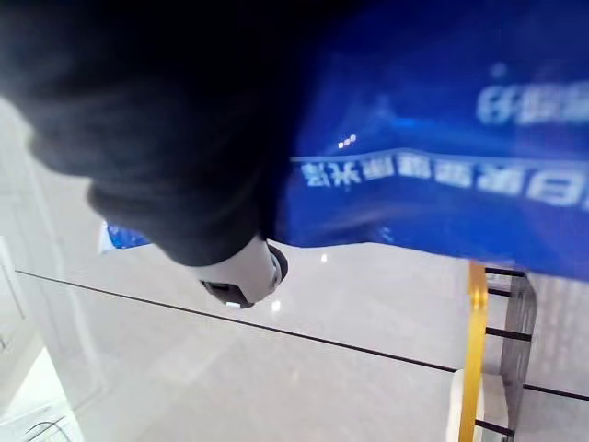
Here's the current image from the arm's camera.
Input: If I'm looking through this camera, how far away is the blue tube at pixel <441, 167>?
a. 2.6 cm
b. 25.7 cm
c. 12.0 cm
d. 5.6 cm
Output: d.
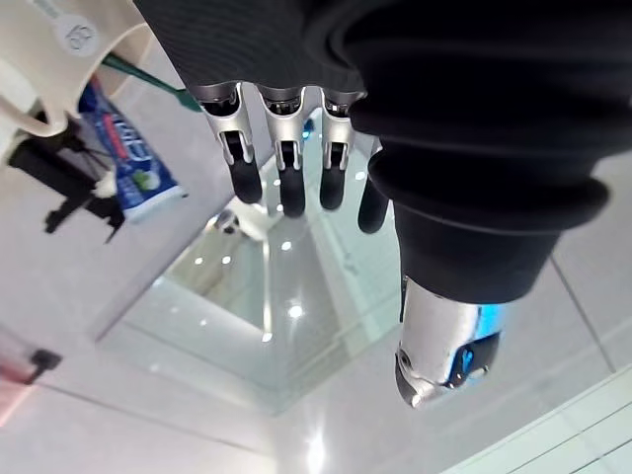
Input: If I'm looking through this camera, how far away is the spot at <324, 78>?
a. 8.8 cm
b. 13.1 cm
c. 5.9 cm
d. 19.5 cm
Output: a.
